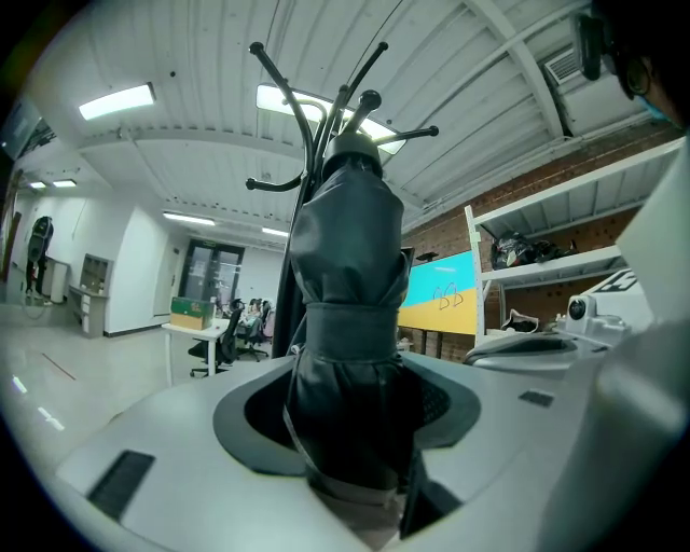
estimated depth of the surface at column 444, row 168: 5.4 ft
the surface at column 440, row 161 camera range: 5.1 ft
distant one of the umbrella seen at column 347, row 357, the surface at column 275, row 339: the surface at column 275, row 339
the surface at column 249, row 163 observed depth: 5.8 ft
distance between the umbrella seen at column 347, row 357 and the surface at column 249, row 163: 8.7 ft
the surface at column 430, row 157 z-depth: 5.1 ft
viewer distance to the surface at column 488, row 214: 3.0 ft
measured distance the surface at column 430, row 157 to the surface at column 457, row 140: 1.2 ft
